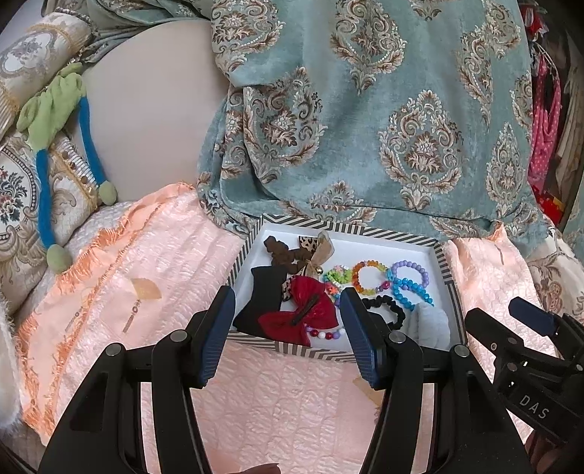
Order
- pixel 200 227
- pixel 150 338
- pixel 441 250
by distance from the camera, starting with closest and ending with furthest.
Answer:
pixel 150 338, pixel 441 250, pixel 200 227

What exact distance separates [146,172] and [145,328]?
1.496 feet

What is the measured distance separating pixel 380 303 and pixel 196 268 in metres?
0.289

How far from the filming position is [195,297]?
0.937 feet

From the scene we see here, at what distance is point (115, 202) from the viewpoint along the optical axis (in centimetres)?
58.7

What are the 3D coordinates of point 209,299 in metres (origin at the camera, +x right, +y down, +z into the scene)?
(-0.113, 0.085, 0.297)

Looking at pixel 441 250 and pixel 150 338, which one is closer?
pixel 150 338

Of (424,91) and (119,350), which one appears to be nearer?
(119,350)

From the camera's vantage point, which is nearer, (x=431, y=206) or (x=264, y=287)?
(x=264, y=287)

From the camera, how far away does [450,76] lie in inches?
12.43

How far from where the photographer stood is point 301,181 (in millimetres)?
464

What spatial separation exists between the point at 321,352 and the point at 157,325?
20.4cm

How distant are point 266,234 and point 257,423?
0.307 m

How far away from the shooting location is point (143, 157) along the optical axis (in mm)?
508

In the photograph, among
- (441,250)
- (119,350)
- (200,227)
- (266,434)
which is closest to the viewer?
(119,350)

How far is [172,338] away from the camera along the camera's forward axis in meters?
0.071

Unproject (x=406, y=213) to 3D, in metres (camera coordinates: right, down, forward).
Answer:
(0.241, -0.049, 0.448)

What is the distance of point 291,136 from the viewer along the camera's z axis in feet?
1.451

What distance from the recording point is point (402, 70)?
356 mm

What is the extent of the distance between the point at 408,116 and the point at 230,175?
15.14 inches

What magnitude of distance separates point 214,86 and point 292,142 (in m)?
0.220

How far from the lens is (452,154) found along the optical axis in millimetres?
394

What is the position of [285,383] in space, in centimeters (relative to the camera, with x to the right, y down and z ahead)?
(-0.6, 16.4, 22.3)
